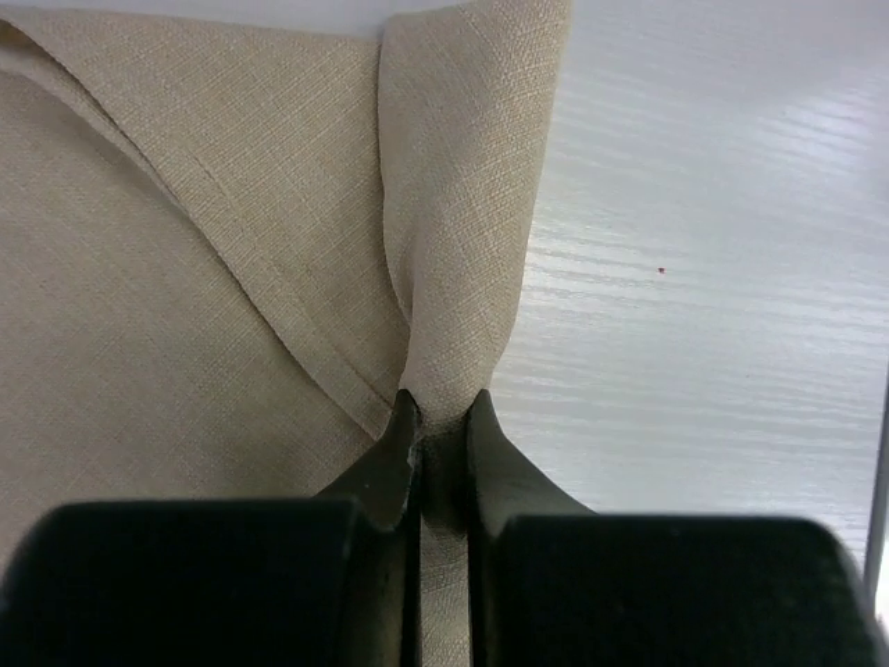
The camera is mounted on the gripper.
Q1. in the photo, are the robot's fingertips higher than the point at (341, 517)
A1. yes

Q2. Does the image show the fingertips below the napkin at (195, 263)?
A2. yes

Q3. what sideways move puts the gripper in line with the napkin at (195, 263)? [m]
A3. left 0.070 m

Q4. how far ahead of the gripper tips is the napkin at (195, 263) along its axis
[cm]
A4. about 3.2 cm

